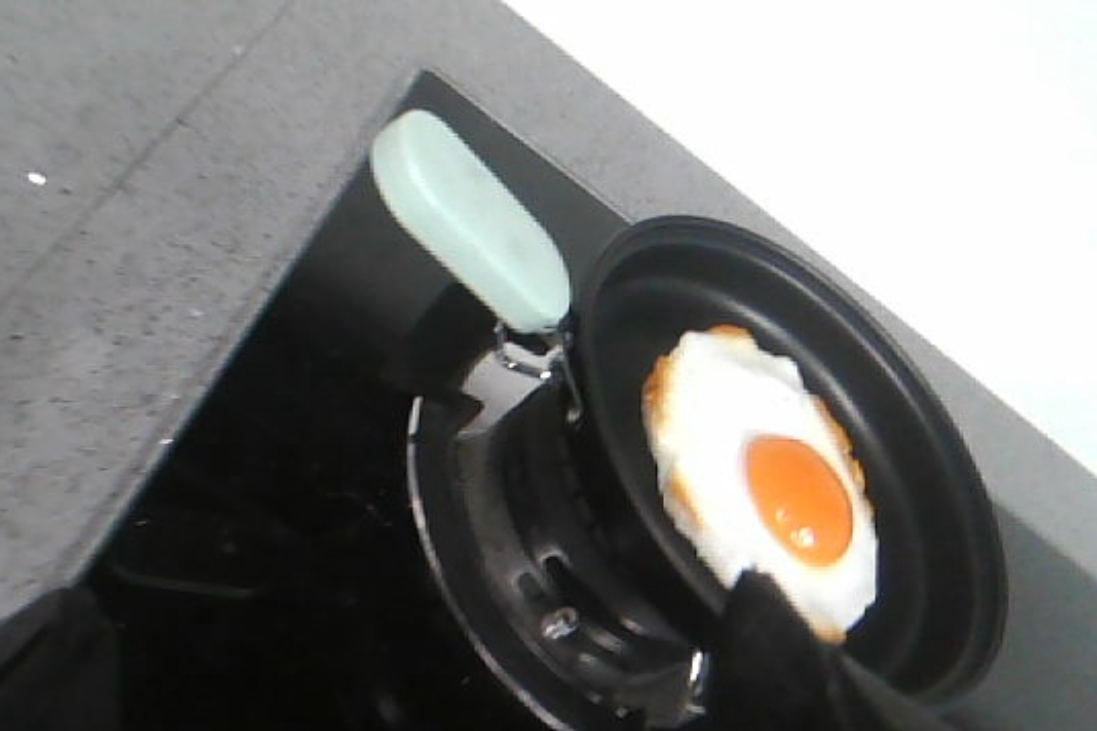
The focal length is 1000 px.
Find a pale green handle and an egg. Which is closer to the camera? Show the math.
Pale green handle: at (434, 183), depth ≈ 22.2 cm
Egg: at (759, 473), depth ≈ 30.5 cm
Compare the depths: 22.2 < 30.5
Answer: pale green handle
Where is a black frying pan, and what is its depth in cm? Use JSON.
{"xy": [676, 276], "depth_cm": 34.6}
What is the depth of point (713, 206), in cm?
54.1
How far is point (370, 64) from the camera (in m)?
0.441
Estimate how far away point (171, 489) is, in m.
0.283
